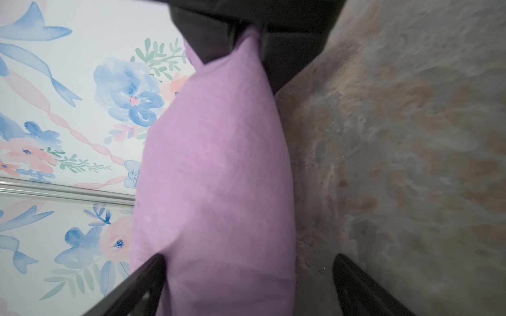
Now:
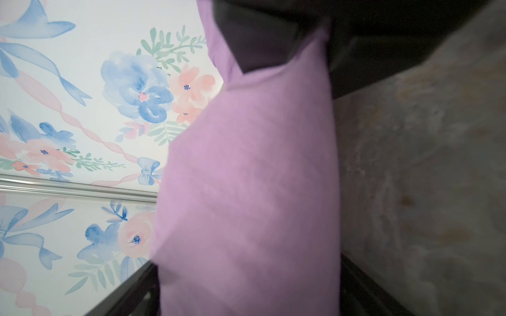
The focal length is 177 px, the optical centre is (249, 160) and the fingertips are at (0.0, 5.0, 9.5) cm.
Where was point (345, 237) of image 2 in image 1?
[303, 215]
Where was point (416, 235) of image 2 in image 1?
[347, 207]
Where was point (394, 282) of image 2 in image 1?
[333, 244]
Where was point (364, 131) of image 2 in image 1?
[318, 133]
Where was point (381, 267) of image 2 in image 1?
[326, 235]
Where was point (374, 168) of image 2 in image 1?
[323, 161]
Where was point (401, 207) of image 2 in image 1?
[339, 189]
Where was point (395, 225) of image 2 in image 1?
[335, 202]
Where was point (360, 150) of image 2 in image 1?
[315, 148]
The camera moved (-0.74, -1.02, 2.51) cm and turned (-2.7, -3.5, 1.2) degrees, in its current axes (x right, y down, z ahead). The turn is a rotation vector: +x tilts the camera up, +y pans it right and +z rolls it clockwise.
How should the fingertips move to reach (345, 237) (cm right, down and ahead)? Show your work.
In image 1: (303, 215)
Lens distortion: small
Without the rotation = (303, 215) rotated by (2.7, 3.5, -1.2) degrees = (315, 206)
Disparity in y = 206 - 237 = -31 px
Pixels from centre = 206 - 160 = 46 px
Depth = (focal length * move down - pixels from centre * move ahead) / disparity = (177 * (-1.02) - 46 * 2.51) / (-31) = (-180.54 - 115.46) / (-31) = -296 / (-31) = 9.5 cm
Right of the camera: about 5.2 cm
Down from the camera: about 3.9 cm
Offset = (right, down, depth) - fingertips = (5.2, 3.9, 9.5) - (0.0, 5.0, 9.5) = (5.2, -1.1, 0.0) cm
Between the fingers? no
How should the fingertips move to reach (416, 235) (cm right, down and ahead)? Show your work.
In image 1: (347, 207)
Lens distortion: small
Without the rotation = (347, 207) rotated by (2.7, 3.5, -1.2) degrees = (361, 198)
Disparity in x = 361 - 416 = -55 px
Pixels from centre = 361 - 249 = 112 px
Depth = (focal length * move right - pixels from centre * move ahead) / disparity = (177 * (-0.74) - 112 * 2.51) / (-55) = (-130.98 - 281.12) / (-55) = -412.1 / (-55) = 7.5 cm
Right of the camera: about 7.1 cm
Down from the camera: about 3.0 cm
Offset = (right, down, depth) - fingertips = (7.1, 3.0, 7.5) - (0.0, 5.0, 9.5) = (7.1, -2.0, -2.0) cm
Between the fingers? no
